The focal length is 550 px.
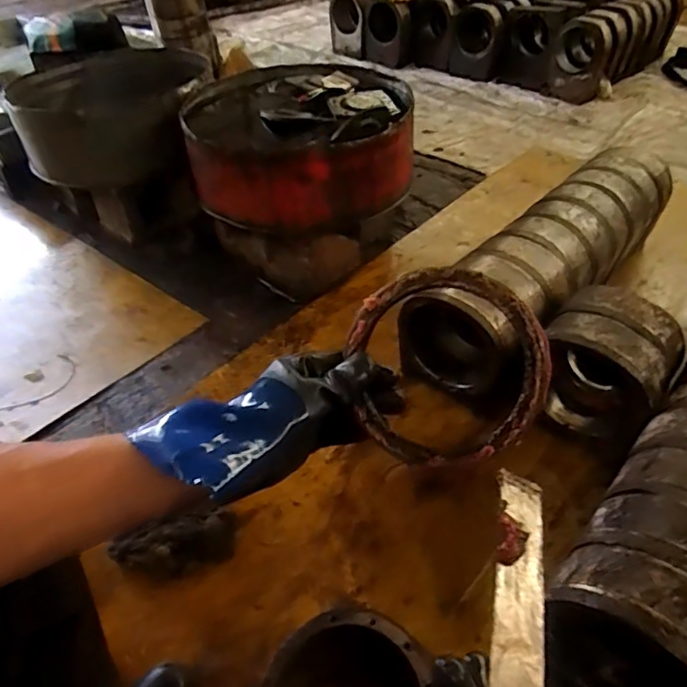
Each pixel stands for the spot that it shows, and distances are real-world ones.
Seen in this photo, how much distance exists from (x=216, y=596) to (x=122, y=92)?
1486 millimetres

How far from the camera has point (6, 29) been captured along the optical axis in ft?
7.51

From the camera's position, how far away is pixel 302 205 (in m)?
1.22

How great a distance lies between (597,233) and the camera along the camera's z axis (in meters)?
1.17

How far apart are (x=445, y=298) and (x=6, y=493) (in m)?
0.79

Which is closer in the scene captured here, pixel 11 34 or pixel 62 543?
pixel 62 543

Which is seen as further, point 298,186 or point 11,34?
point 11,34

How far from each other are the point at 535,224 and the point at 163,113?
3.087 feet

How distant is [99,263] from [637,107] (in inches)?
82.50

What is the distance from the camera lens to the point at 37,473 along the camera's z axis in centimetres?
36.9

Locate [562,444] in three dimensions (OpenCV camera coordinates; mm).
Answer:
(410, 188, 1035)

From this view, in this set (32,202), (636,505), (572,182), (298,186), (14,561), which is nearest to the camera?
(14,561)

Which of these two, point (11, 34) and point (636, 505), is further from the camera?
point (11, 34)

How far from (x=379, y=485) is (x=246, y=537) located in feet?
0.81

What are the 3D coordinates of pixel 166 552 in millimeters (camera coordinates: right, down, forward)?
(-276, 326, 863)

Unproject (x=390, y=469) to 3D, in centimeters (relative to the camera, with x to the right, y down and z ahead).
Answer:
(8.7, 23.3, 102.3)

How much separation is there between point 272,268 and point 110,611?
2.859ft

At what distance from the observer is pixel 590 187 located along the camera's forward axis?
124.2 centimetres

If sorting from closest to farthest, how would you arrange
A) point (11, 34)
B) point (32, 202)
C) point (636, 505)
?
point (636, 505) < point (32, 202) < point (11, 34)

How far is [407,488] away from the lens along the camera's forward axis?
0.99m

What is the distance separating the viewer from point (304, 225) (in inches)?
50.06

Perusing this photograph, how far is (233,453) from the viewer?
0.38 metres

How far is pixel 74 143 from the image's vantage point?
1.42 meters
